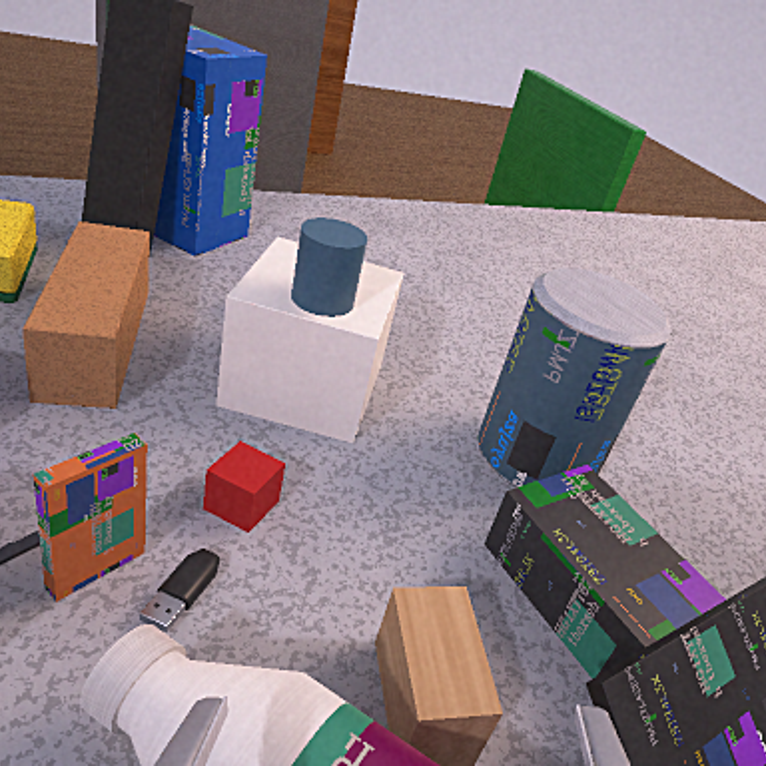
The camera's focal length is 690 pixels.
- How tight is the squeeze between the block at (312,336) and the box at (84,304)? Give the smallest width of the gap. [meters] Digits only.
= 0.05
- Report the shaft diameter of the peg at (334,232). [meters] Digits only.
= 0.03
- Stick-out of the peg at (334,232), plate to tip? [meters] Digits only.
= 0.04
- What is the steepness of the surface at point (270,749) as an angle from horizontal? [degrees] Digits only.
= 12
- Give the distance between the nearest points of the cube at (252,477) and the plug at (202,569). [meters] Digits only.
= 0.02
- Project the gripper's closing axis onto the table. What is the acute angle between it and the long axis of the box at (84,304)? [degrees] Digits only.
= 77
